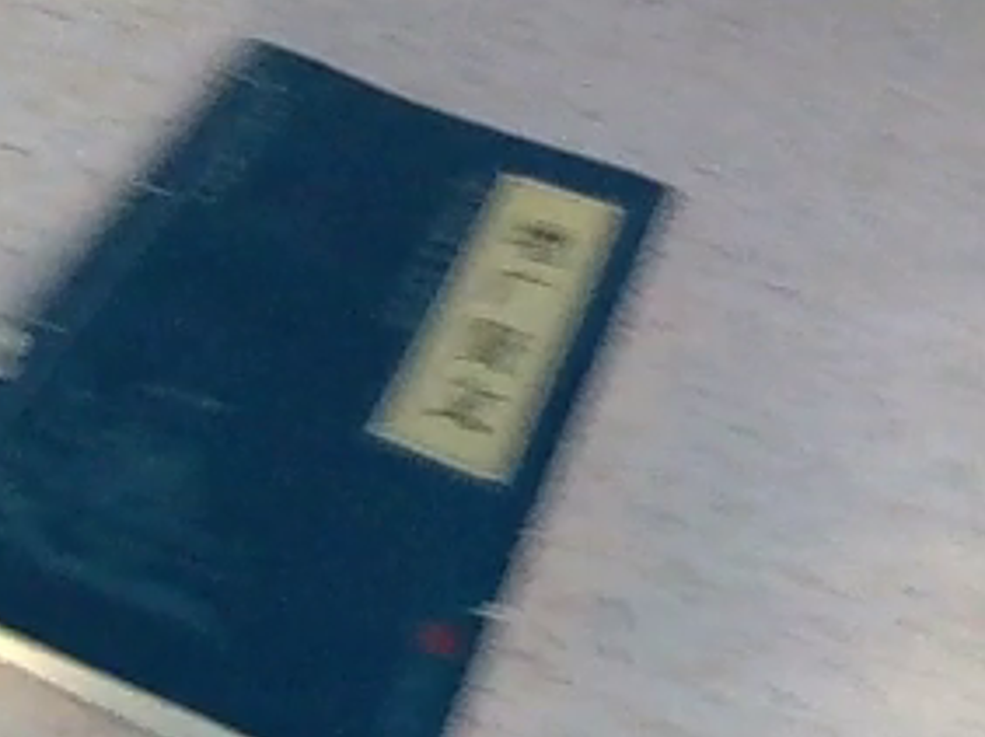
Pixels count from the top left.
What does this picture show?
It is a blurry view of a dark-blue book with a pale label on its cover, lying on a light greyish surface.
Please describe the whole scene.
A dark-blue book lies at an angle on a pale, greyish surface, with a cream rectangular label bearing dark writing and a small red mark on its cover. The image is smeared by motion, so the writing can't be read. A pale strip shows along the book's lower edge, and a small whitish patch is at the left edge of the photo.
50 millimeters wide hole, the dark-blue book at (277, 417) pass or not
No
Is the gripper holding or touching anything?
No gripper can be clearly seen in the photo, so nothing is seen being held or touched.
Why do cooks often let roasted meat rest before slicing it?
Resting helps the meat keep more of its juices when it is cut.
